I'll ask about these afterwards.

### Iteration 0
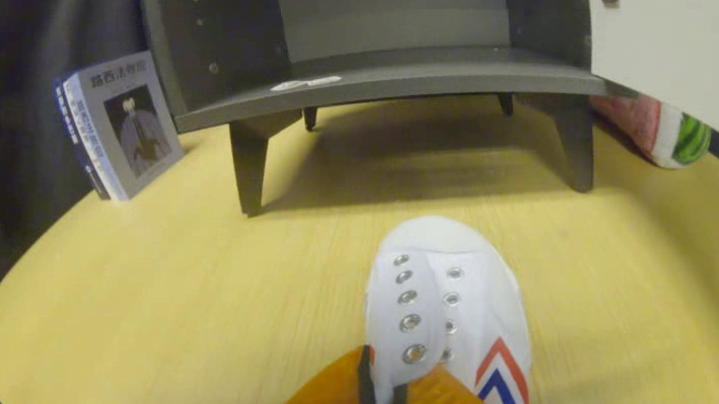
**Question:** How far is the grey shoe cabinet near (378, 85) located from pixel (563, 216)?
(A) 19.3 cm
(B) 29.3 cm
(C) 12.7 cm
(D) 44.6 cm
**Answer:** (A) 19.3 cm

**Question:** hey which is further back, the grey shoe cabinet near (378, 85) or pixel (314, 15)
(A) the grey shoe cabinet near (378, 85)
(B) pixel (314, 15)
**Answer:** (B) pixel (314, 15)

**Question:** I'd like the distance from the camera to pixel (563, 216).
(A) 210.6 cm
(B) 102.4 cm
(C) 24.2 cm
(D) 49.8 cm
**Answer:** (C) 24.2 cm

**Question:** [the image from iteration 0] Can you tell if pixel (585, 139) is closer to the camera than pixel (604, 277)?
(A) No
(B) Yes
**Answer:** (A) No

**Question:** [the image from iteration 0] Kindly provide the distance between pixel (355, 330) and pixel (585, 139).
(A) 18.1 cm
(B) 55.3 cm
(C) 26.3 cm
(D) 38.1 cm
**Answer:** (C) 26.3 cm


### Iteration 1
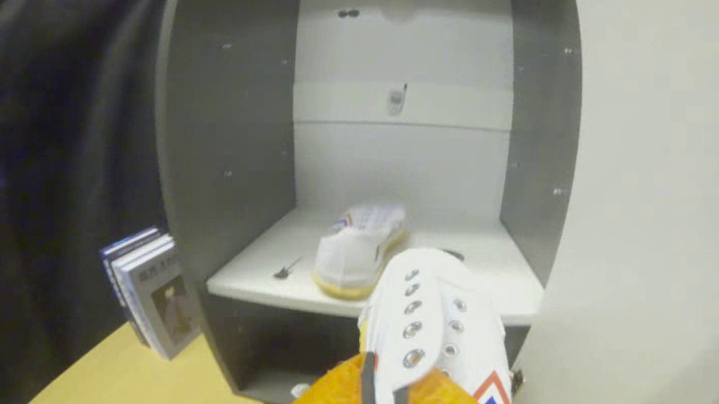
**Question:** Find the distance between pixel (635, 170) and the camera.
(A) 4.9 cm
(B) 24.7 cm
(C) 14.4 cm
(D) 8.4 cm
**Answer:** (C) 14.4 cm

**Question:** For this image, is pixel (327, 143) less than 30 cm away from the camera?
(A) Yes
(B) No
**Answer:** (B) No

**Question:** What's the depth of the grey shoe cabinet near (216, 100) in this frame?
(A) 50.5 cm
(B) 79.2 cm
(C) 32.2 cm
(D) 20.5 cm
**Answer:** (C) 32.2 cm


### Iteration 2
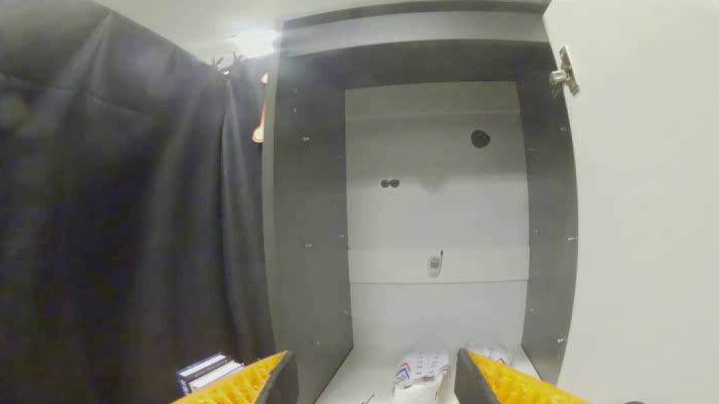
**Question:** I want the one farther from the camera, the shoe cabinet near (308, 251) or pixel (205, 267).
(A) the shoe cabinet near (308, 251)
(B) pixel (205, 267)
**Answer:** (B) pixel (205, 267)


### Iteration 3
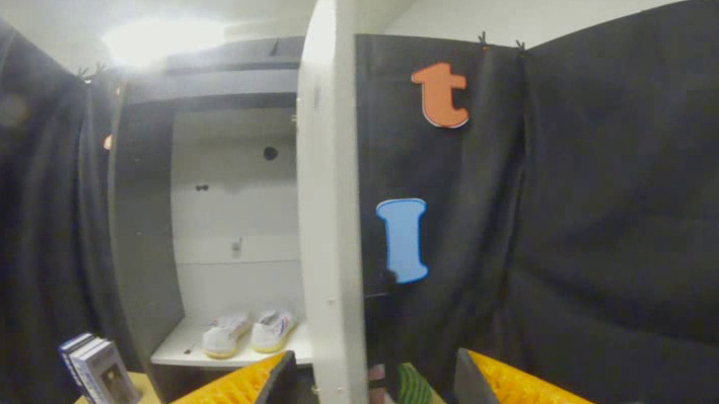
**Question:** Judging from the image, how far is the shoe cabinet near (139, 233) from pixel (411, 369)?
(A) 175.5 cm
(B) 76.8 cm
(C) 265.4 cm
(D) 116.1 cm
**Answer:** (B) 76.8 cm

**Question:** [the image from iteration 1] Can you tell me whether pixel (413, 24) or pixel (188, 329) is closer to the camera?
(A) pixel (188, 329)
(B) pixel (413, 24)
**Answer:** (B) pixel (413, 24)

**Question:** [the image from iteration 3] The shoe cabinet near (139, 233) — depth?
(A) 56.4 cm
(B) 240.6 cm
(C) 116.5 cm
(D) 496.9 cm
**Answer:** (A) 56.4 cm

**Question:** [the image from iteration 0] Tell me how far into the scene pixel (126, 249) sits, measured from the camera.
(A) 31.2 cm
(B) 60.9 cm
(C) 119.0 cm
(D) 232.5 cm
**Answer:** (A) 31.2 cm

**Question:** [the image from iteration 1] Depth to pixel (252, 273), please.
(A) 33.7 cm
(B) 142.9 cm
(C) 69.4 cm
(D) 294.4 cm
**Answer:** (A) 33.7 cm

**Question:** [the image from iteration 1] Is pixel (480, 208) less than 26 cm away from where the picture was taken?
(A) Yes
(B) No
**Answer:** (B) No

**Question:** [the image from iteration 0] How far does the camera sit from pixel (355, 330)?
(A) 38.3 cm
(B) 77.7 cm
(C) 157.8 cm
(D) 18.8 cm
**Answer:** (D) 18.8 cm

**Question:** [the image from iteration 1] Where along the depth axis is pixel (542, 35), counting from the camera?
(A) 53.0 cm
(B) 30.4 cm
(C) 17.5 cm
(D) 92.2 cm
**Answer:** (B) 30.4 cm

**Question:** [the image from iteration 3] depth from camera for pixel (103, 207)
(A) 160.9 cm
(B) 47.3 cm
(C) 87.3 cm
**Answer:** (C) 87.3 cm

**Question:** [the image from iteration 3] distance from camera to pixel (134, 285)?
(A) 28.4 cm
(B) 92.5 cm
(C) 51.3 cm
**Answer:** (C) 51.3 cm

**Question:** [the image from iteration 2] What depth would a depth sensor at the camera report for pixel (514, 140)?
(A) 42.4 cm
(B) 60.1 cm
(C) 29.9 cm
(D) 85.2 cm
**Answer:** (B) 60.1 cm

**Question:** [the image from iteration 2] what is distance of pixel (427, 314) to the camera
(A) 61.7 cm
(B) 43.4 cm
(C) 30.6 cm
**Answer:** (A) 61.7 cm

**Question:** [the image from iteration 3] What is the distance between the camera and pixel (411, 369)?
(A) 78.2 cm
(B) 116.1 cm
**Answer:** (A) 78.2 cm

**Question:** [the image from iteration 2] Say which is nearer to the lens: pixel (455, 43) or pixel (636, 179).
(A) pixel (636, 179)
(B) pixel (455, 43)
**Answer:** (A) pixel (636, 179)

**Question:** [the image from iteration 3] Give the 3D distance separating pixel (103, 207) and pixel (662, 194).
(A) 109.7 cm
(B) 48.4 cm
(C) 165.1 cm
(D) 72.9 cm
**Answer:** (C) 165.1 cm

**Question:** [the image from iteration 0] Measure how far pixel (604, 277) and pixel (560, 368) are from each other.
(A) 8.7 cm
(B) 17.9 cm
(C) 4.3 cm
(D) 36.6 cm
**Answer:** (A) 8.7 cm

